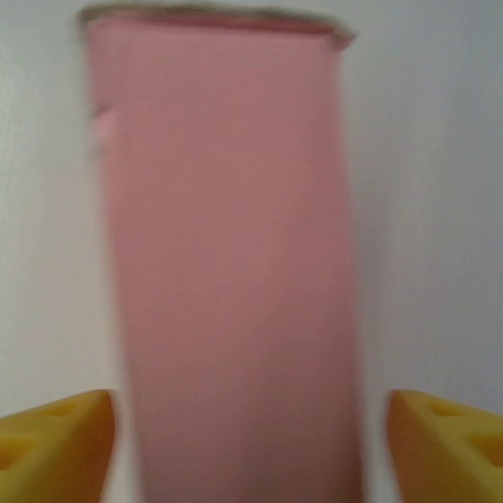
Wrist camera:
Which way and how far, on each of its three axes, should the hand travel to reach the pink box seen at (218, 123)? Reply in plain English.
I'd say 0.3in to the left, 2.4in up and 0.6in forward.
